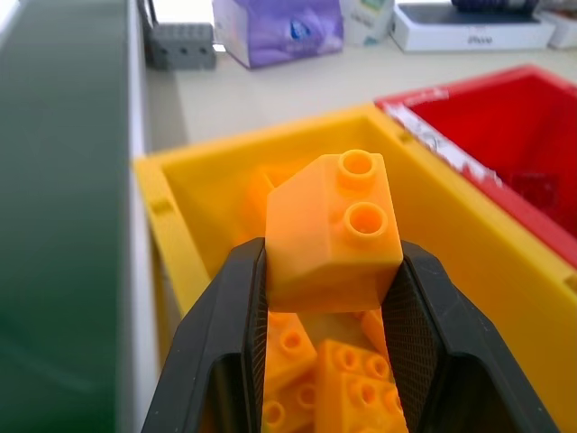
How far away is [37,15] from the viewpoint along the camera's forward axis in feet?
0.93

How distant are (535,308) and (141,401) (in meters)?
0.12

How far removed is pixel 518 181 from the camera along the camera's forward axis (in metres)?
0.20

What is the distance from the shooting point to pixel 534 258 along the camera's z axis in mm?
116

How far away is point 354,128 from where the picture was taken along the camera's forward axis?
178 mm

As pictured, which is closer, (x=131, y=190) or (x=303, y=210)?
(x=303, y=210)

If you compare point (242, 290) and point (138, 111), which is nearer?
point (242, 290)

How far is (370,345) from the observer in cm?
16.0

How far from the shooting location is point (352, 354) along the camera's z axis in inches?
5.43

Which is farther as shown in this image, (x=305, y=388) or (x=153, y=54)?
(x=153, y=54)

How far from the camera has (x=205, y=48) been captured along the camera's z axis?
1.187 ft

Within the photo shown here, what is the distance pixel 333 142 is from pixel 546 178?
0.437 ft

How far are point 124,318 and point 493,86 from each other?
0.728 feet

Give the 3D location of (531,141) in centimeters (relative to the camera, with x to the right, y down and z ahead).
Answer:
(15.3, -4.9, 22.2)

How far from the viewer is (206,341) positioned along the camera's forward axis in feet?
0.21

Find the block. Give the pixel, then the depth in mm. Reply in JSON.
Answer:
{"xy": [334, 234], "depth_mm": 83}

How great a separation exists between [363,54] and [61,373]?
16.43 inches

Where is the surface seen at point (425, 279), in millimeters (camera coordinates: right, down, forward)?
(29, 13, 76)
